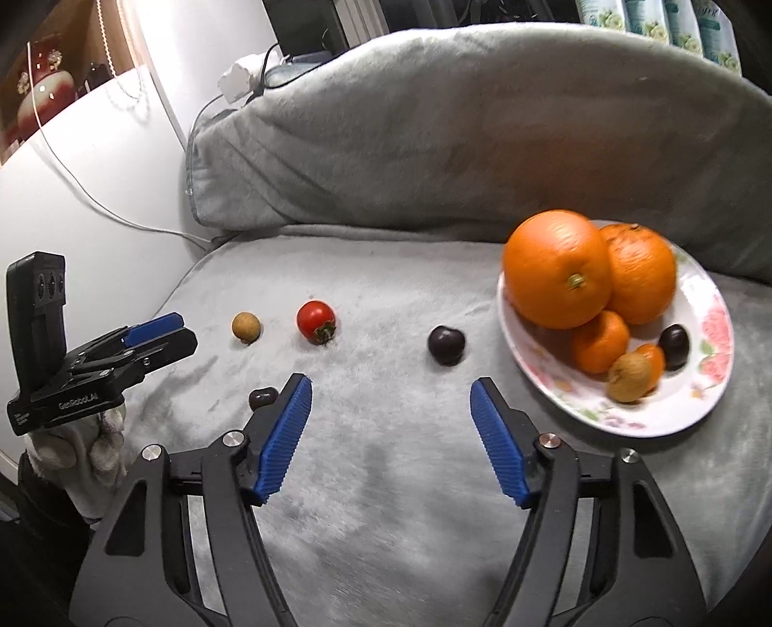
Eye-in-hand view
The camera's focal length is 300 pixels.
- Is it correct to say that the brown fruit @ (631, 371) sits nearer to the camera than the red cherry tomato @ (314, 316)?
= yes
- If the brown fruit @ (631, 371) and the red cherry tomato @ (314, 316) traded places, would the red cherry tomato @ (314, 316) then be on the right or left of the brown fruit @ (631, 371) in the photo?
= right
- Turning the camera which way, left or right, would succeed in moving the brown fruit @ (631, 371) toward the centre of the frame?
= right
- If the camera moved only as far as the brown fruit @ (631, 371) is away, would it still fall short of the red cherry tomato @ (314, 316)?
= yes
